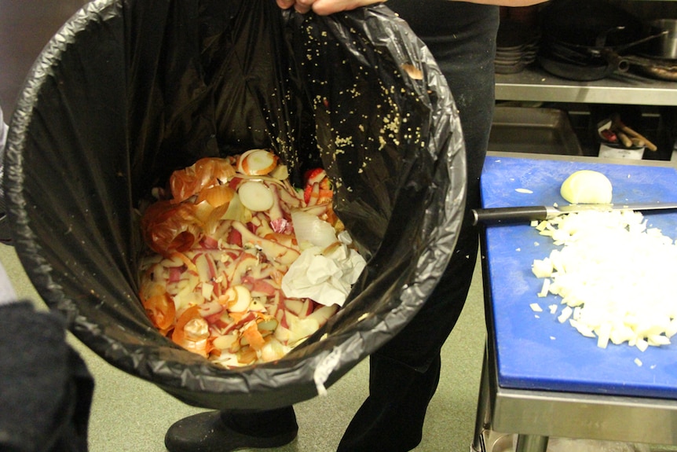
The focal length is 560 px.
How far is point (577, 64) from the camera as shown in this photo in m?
1.38

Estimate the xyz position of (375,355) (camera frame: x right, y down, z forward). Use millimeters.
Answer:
(62, 215, 934)

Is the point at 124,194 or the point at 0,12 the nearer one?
the point at 124,194

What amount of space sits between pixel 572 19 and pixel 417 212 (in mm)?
1178

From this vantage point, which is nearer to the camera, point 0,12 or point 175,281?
point 175,281

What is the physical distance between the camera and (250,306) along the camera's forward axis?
2.46ft

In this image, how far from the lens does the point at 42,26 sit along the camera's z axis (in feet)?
4.89

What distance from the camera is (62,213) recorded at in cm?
55

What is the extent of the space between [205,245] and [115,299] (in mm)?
232

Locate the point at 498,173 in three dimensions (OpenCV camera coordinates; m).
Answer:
(0.24, -0.08, 0.84)

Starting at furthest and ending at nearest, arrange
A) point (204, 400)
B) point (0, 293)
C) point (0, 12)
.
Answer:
point (0, 12)
point (0, 293)
point (204, 400)

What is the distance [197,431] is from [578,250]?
0.80 m

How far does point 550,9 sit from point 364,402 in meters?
1.16

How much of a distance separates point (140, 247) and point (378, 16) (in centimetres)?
45

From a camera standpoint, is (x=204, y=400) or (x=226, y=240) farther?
(x=226, y=240)

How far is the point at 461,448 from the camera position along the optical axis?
3.76ft

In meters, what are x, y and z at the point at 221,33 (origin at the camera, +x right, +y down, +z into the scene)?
(-0.15, -0.25, 0.73)

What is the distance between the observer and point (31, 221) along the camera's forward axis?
1.55 ft

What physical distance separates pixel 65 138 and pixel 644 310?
24.5 inches

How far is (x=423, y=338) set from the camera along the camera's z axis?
89 centimetres

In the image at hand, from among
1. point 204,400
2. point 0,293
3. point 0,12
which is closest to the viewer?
point 204,400

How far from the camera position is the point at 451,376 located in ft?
4.23

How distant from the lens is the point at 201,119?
0.82m
